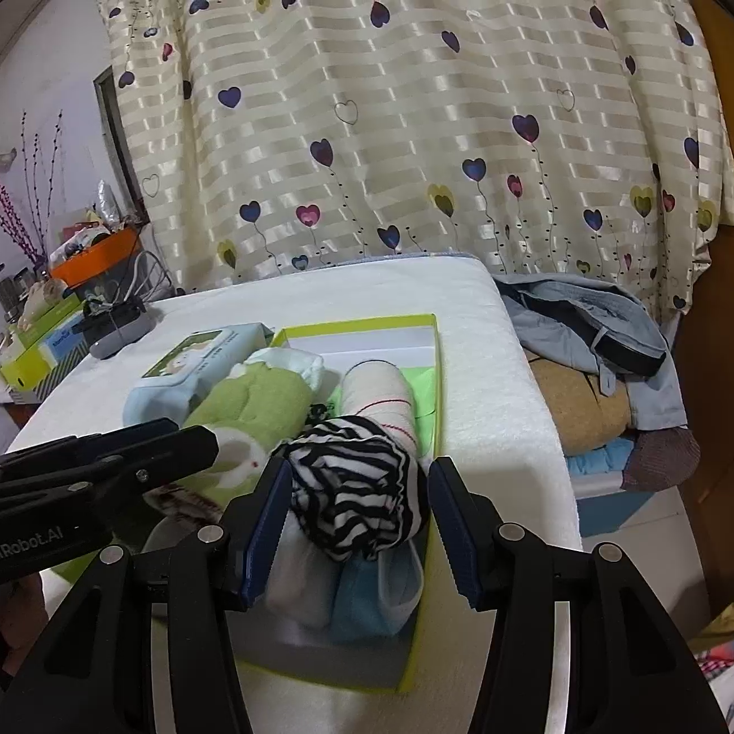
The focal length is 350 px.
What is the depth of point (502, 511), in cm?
17.6
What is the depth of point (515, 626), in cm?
4.8
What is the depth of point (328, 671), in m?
0.12
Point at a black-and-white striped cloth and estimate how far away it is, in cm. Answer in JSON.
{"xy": [357, 498], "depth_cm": 14.2}
